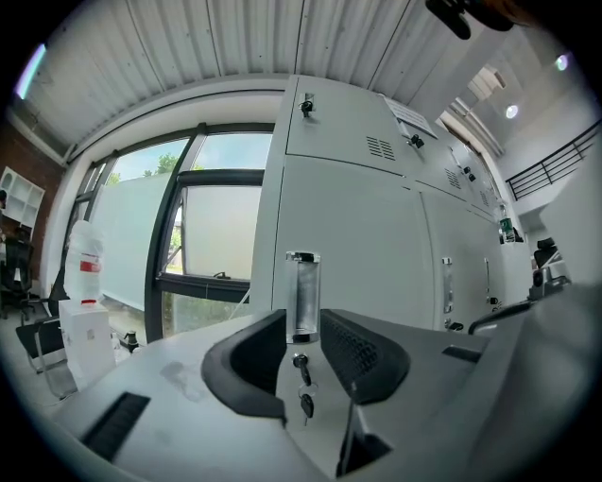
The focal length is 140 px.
Q1. So how far away from us is the key at (301, 363) in this picture (centimetres)? Format: JSON
A1. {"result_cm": 13.3}

Q2. Depth to the point at (237, 185), please. I need it in centimetres. Format: JSON
A2. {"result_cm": 102.9}

Q3. What is the distance between the camera and the point at (325, 143) (centimetres)? Format: JSON
A3. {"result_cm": 24.7}

Q4. Is the distance from the camera to the handle at (303, 294) greater than the distance to the point at (227, 120)? Format: JSON
A4. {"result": false}

Q5. Estimate the true distance between the key at (301, 363) and the point at (227, 120). I need it in centimetres. Format: JSON
A5. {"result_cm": 180.1}

